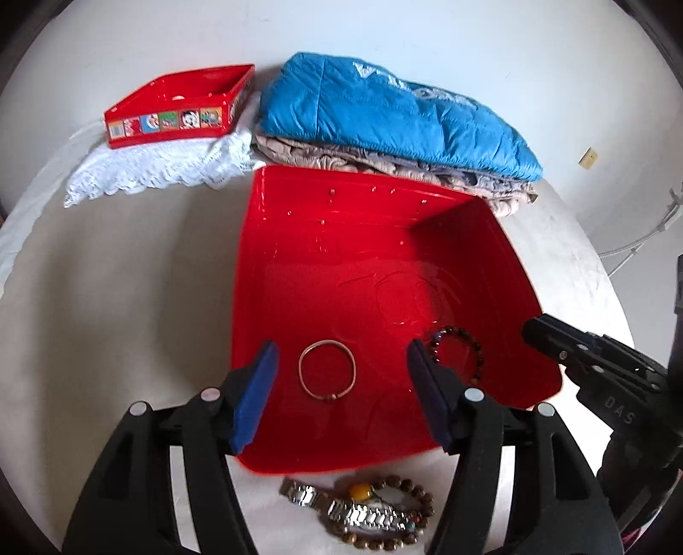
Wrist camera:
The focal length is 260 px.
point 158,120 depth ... 25.3 cm.
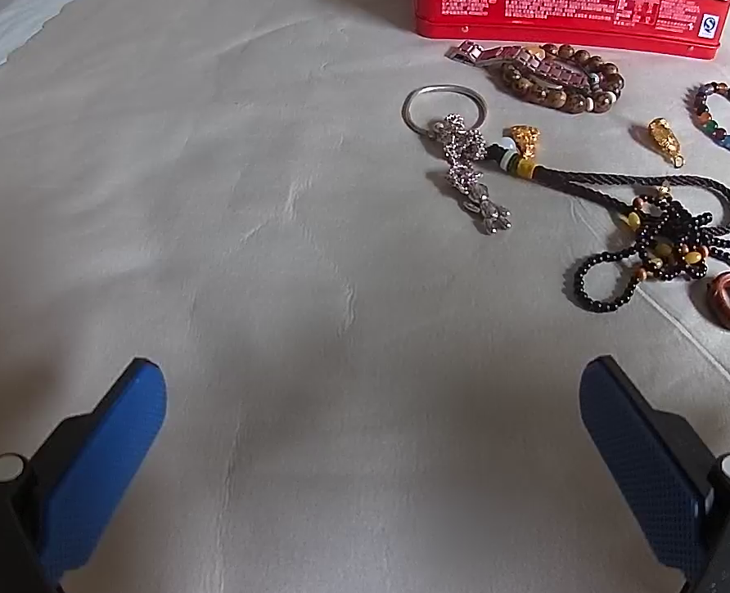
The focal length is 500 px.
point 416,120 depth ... 26.0 cm.
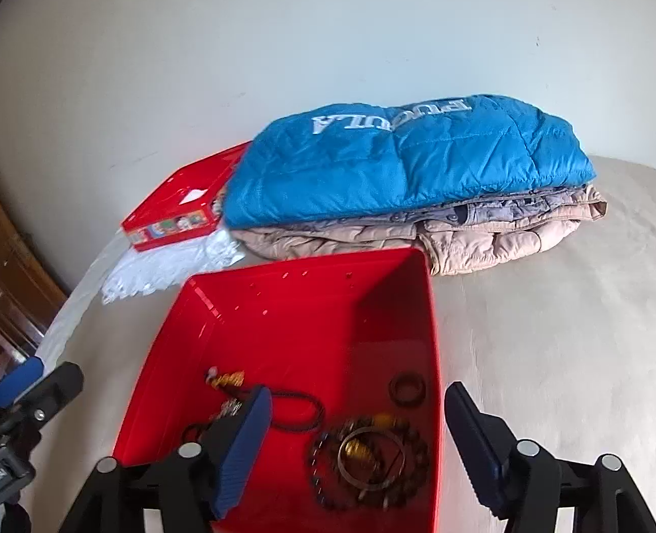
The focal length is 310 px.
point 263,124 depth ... 59.3 cm.
